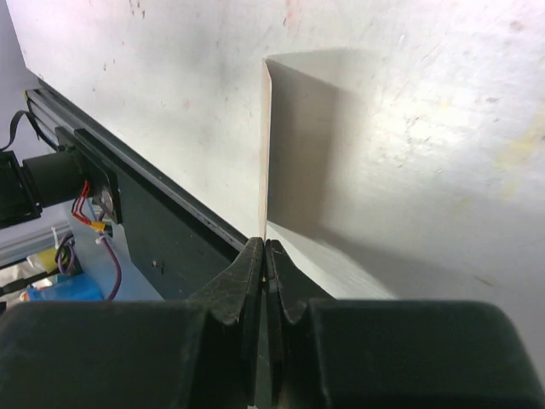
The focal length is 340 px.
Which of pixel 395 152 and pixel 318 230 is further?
pixel 318 230

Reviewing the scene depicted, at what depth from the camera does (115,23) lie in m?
0.249

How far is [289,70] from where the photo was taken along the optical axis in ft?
0.464

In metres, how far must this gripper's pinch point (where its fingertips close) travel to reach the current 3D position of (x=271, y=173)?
0.041

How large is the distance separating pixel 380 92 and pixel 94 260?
0.646 metres

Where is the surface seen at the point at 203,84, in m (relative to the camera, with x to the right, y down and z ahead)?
(-0.038, -0.067, 0.190)

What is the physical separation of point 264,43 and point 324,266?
10.7 cm

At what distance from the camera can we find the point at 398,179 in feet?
0.395

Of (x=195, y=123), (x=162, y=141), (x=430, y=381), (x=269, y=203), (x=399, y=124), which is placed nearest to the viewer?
(x=430, y=381)

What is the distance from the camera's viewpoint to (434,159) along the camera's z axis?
108 mm

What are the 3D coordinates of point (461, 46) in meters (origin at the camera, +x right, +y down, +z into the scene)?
(0.053, -0.044, 0.093)

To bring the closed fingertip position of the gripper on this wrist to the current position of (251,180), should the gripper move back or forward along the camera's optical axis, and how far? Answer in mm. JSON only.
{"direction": "forward", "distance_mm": 37}

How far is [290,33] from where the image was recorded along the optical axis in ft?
0.441

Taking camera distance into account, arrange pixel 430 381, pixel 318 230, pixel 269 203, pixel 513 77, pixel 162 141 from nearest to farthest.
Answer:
pixel 430 381, pixel 513 77, pixel 318 230, pixel 269 203, pixel 162 141

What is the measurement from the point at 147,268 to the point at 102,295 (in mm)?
368

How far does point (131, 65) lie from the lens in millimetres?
252

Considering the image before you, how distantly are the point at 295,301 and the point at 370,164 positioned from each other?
69 mm

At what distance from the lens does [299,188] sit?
0.161 meters

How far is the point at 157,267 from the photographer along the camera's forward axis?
35.9cm

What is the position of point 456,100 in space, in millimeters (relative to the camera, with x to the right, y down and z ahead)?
(55, -30, 98)

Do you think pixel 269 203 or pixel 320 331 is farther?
pixel 269 203

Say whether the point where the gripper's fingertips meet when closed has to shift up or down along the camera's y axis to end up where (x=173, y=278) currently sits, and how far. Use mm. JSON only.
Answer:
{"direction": "down", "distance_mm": 55}

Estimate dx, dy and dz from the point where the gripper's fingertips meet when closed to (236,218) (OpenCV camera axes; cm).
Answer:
(-1.9, -0.9, 6.3)

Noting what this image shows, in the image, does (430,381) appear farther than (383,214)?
No

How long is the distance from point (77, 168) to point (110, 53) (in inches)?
7.42

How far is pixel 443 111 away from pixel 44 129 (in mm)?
661

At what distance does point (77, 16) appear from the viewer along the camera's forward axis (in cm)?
30.3
